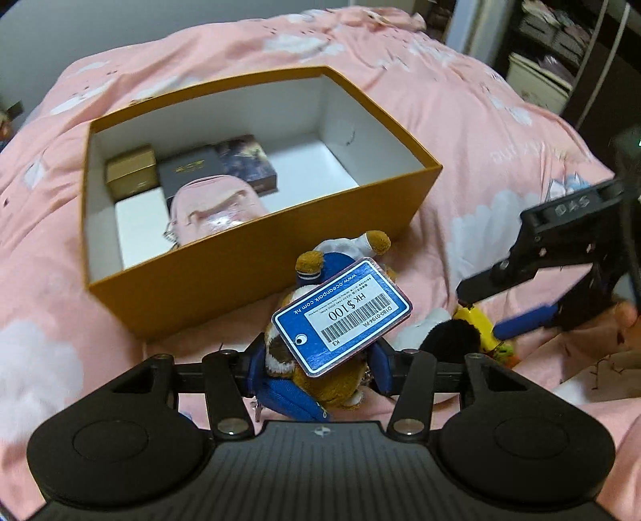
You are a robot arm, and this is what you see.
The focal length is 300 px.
- Would you say the open orange box at <248, 265> sits under 400 millimetres away from the camera?
- Yes
- Would you say the pink pouch at <216, 213> sits under 100 millimetres away from the camera?
- No
- Would you say point <188, 253> sits under 80 millimetres away from the camera?
- No
- Would you say the pink bedspread at <461, 132> sits under 200 millimetres away from the camera?
- No
- Would you say the gold box at <130, 172> sits under 200 millimetres away from the camera?
- No
- Would you say the blue price tag at <343, 319> sits under 190 millimetres away from the camera?
- Yes
- Give me the depth of the small plush toy at <333, 381>. (Unit: millimeters) Roughly is fine.
- 128 millimetres
- Can you measure the open orange box at <248, 265> to point <332, 132> in millimeters? Roughly is fine.
- 249 millimetres
